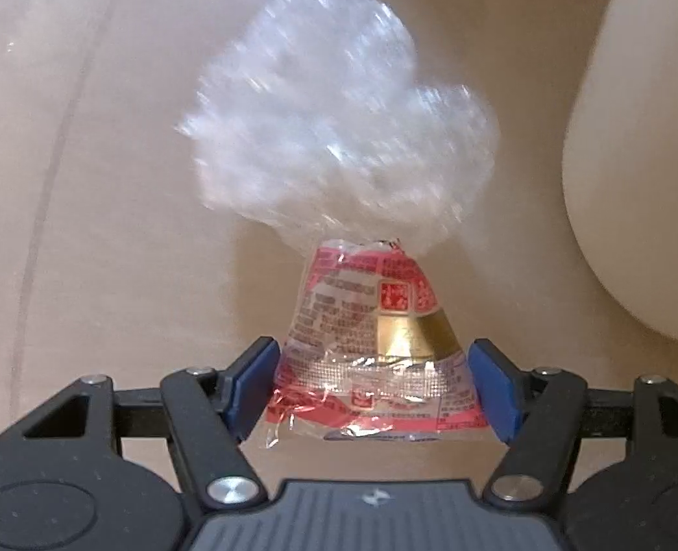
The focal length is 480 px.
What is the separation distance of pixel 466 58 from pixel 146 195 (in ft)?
0.881

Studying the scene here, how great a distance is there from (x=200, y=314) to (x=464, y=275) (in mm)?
176

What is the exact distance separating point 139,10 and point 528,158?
390mm

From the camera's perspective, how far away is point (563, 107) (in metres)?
0.323

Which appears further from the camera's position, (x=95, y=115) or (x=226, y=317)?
(x=95, y=115)

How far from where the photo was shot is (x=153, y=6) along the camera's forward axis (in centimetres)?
40.1

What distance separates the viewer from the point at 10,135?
1.270 ft

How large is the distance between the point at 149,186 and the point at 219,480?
322 millimetres

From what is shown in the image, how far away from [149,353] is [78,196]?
148 mm

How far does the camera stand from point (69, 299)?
1.098 ft

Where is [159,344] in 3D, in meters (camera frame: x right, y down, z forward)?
(-0.124, 0.049, 0.317)

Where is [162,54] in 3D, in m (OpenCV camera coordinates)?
(-0.161, -0.192, 0.381)

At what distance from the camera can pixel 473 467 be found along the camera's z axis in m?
0.271

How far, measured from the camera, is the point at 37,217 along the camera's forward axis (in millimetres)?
357

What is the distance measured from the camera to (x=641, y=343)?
27.3 cm

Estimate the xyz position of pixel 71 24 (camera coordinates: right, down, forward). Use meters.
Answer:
(-0.297, -0.260, 0.415)

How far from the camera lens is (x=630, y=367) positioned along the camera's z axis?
272mm

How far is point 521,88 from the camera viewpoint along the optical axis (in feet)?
1.083

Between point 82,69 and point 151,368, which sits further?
point 82,69

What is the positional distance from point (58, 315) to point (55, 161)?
0.138m
